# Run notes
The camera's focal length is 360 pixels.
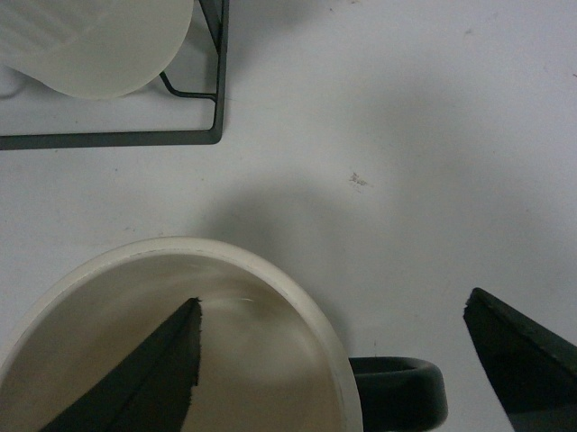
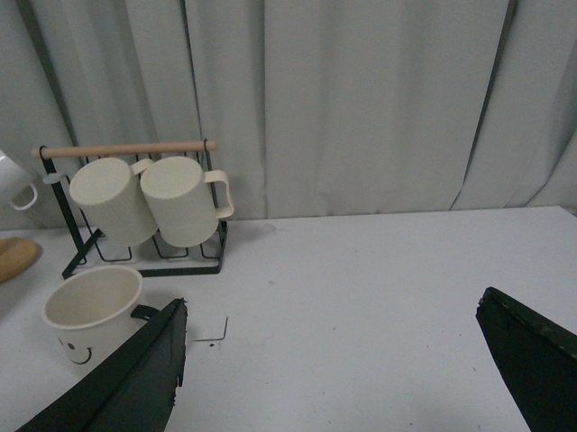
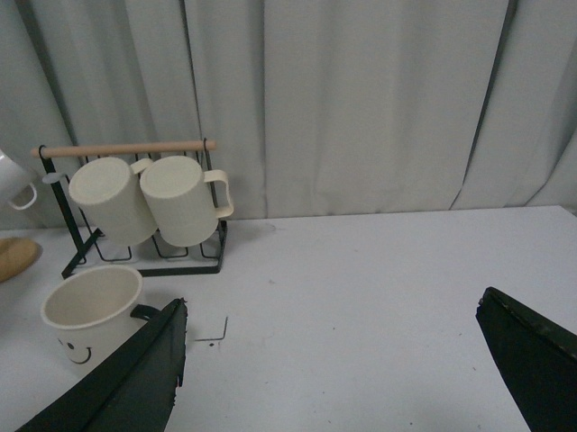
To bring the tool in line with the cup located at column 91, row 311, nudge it left.
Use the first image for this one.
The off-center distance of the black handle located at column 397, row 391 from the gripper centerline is 2.2 cm to the right.
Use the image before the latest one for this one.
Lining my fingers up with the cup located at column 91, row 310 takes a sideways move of 22.7 cm to the left.
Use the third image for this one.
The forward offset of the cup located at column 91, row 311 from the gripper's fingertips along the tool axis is 21.2 cm.
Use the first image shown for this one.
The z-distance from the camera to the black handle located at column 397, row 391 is 9.7 cm.
